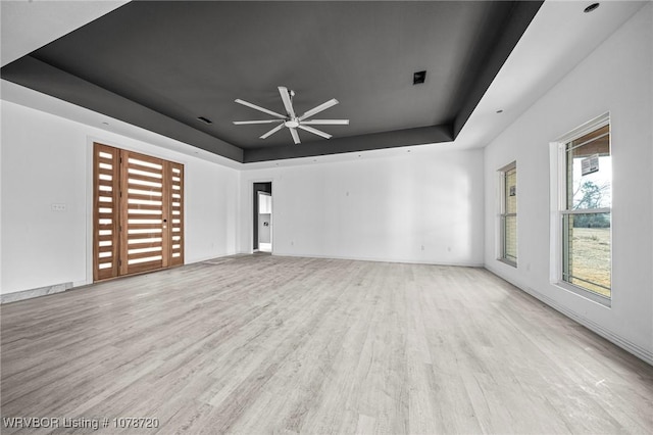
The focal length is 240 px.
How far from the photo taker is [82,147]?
4047mm

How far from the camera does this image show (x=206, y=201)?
260 inches

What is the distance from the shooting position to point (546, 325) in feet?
8.09

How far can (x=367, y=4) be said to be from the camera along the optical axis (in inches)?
83.6

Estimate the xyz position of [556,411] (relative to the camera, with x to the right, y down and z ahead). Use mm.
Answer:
(1282, 1077, 1354)

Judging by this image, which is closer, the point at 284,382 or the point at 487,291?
the point at 284,382

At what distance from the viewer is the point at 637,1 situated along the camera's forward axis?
5.74ft

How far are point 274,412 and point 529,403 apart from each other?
1455 mm

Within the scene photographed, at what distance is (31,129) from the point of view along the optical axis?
137 inches

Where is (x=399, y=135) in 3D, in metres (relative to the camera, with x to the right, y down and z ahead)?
(1.59, -1.79, 5.29)

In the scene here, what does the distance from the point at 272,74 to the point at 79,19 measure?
177 centimetres

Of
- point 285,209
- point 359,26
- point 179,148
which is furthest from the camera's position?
point 285,209

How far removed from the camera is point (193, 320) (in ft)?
8.54

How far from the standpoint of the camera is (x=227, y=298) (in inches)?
131

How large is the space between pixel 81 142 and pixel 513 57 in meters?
6.12

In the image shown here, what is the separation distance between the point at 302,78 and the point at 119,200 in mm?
4101

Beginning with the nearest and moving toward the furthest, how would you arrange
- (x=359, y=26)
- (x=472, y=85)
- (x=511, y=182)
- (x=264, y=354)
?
(x=264, y=354) → (x=359, y=26) → (x=472, y=85) → (x=511, y=182)

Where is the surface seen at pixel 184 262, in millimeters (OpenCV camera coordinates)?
(-3466, 1106, 5914)

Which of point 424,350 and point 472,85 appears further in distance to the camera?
point 472,85

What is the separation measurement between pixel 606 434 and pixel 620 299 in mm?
1376

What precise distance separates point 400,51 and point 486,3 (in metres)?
0.84

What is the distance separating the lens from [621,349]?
198 cm
